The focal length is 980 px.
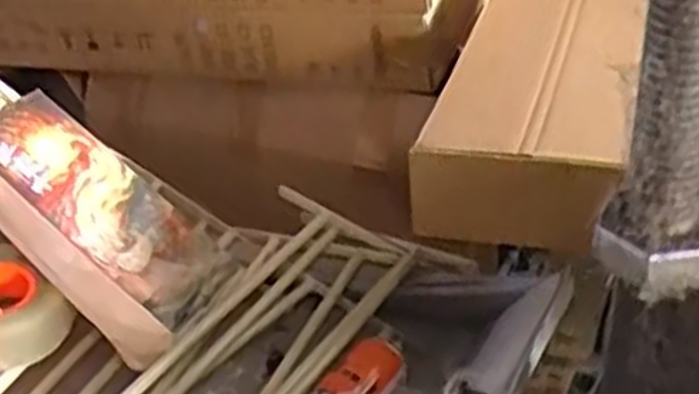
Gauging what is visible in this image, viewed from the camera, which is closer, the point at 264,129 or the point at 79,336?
the point at 79,336

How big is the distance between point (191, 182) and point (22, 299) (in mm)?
600

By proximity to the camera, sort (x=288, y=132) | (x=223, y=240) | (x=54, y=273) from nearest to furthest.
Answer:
(x=54, y=273), (x=223, y=240), (x=288, y=132)

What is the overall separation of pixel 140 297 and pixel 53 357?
13.9 centimetres

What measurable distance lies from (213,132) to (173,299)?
588 mm

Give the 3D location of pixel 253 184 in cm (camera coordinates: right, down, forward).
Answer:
(-15.3, -1.9, 155.3)

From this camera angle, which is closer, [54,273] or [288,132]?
[54,273]

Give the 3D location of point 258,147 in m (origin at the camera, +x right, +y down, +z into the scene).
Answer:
(-0.139, -0.075, 1.503)

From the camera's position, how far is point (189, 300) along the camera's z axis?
1009 mm

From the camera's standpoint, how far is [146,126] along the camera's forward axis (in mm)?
1597

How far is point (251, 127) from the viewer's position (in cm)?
149.0

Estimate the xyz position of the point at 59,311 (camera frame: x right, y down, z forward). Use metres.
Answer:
(-0.302, 0.120, 1.017)

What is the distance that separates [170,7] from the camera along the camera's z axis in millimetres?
1380

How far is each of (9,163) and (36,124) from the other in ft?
0.24

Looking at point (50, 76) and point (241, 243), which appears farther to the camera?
point (50, 76)

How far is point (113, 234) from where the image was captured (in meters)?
1.00

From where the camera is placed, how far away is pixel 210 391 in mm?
1079

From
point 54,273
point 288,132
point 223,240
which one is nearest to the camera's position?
point 54,273

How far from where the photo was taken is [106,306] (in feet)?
3.19

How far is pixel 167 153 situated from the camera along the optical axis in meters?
1.61

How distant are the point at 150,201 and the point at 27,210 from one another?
139mm

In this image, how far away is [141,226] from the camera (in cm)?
102.4

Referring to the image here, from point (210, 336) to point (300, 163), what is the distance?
0.50 metres
